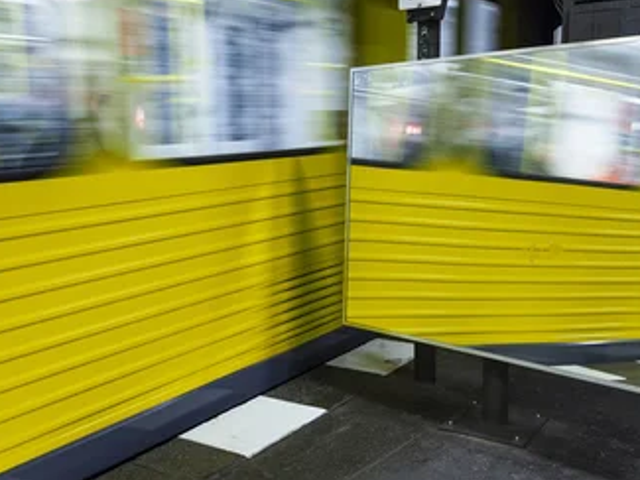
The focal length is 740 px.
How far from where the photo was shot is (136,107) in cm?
286

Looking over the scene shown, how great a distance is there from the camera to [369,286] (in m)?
3.61

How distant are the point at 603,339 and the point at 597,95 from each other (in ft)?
2.93

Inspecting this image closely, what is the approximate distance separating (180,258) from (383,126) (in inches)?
43.8

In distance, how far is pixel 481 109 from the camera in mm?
3087

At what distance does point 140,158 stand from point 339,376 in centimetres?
177

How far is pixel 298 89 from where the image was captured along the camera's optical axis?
3.80 m

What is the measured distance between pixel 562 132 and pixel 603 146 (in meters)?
0.16

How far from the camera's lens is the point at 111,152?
275 cm

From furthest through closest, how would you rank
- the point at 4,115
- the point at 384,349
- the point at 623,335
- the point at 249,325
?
1. the point at 384,349
2. the point at 249,325
3. the point at 623,335
4. the point at 4,115

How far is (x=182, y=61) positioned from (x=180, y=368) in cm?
132

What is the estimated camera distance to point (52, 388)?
8.59 feet

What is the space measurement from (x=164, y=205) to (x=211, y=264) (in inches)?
17.1

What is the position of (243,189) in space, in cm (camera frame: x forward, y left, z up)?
(349, 37, 24)

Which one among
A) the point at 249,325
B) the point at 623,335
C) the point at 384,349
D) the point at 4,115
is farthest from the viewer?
the point at 384,349

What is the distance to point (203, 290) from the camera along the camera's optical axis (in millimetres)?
3328

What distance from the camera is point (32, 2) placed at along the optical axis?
243 centimetres

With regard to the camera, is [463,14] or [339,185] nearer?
[339,185]

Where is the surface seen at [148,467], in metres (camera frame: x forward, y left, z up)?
(2.90, 0.68, -0.91)

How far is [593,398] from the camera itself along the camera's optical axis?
3.78 metres

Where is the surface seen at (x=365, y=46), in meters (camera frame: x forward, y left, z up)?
(4.26, -0.25, 1.10)

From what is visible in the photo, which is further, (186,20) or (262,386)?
(262,386)
